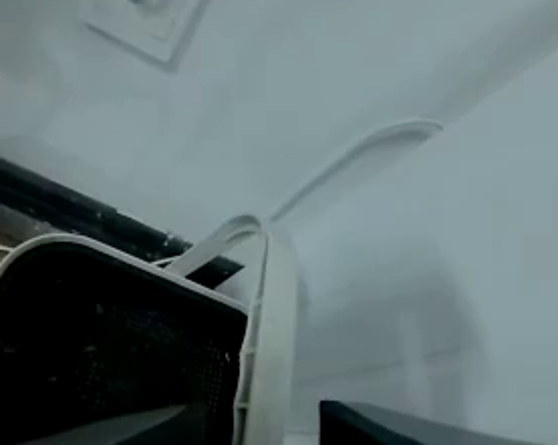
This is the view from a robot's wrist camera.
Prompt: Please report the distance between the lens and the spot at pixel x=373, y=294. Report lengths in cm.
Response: About 27 cm

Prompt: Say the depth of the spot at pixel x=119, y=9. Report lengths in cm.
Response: About 20 cm

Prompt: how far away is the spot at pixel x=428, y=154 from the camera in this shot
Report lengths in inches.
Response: About 11 in

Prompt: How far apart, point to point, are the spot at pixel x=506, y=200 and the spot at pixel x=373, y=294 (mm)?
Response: About 139 mm

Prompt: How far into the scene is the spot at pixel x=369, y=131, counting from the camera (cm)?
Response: About 28 cm

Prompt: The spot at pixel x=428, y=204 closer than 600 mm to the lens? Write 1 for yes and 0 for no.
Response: 1

